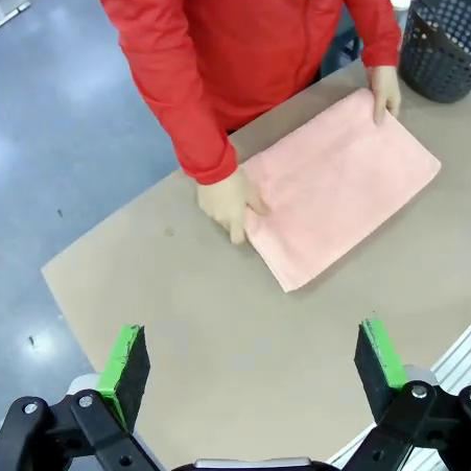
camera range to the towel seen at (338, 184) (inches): 27.9
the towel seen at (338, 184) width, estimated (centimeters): 24.7
